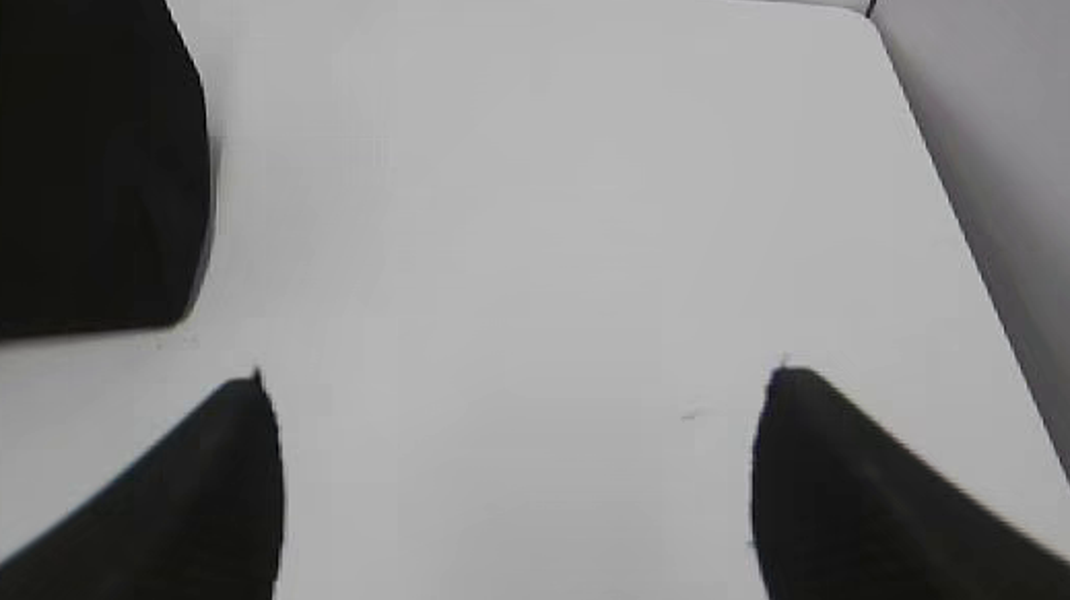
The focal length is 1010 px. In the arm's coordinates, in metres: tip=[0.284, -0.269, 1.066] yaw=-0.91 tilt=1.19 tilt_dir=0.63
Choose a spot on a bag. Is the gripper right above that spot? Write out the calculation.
Bag: at (58, 118)
Where the gripper would land: below the image
Offset right in the image: about -0.175 m
Offset up in the image: about 0.274 m
Image right, in the arm's axes = (cos(yaw), sin(yaw)) = (cos(-0.91), sin(-0.91)) = (0.614, -0.790)
Image up, in the arm's axes = (-sin(yaw), cos(yaw)) = (0.790, 0.614)
Move = offset right * image right + offset up * image up = -0.175 * (0.614, -0.790) + 0.274 * (0.790, 0.614) = (0.109, 0.306) m
Target = tip + move = (0.284, -0.269) + (0.109, 0.306) = (0.393, 0.037) m
Distance to move = sqrt(0.109^2 + 0.306^2) = 0.325 m
Lined up (within 0.02 m)? 0.325 >= 0.02, so no
